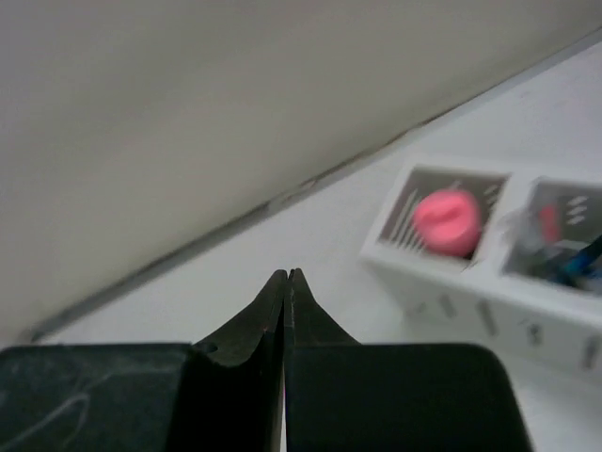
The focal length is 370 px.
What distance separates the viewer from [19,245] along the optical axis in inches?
23.48

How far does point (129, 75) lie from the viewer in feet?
1.436

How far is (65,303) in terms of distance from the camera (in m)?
0.716

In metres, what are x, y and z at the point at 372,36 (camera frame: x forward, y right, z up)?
(0.445, 0.084, 0.232)

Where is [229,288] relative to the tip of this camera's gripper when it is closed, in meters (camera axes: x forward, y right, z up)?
(0.381, -0.100, -0.066)

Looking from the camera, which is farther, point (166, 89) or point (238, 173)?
point (238, 173)

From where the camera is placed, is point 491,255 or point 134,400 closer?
point 134,400

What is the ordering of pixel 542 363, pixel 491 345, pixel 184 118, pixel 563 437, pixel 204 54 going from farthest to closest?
pixel 184 118, pixel 204 54, pixel 491 345, pixel 542 363, pixel 563 437

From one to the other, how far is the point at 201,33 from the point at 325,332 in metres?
0.430

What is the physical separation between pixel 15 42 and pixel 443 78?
1.666 ft

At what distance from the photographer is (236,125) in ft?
1.653

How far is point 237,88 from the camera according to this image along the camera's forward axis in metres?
0.467

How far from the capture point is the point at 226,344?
77 millimetres

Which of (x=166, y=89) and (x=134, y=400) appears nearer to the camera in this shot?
(x=134, y=400)

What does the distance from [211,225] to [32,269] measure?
0.324 metres

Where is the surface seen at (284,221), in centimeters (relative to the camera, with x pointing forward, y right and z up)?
(55.0, -2.7, 1.0)

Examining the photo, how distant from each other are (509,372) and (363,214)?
241mm

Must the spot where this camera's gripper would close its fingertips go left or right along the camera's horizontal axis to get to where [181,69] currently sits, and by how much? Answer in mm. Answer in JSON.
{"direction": "left", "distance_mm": 141}

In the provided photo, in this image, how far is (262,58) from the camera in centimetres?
44.6

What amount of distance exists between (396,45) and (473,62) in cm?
11.3

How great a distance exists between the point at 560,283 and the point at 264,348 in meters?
0.219

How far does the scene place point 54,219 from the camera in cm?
57.1

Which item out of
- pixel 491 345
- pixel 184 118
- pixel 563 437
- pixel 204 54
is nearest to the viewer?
pixel 563 437

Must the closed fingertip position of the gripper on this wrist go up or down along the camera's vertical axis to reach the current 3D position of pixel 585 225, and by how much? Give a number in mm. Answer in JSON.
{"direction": "up", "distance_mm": 21}

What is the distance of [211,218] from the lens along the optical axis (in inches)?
24.31

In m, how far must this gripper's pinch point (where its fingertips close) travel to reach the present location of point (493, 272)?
0.151

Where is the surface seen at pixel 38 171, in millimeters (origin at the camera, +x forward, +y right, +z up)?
(508, -366, 79)
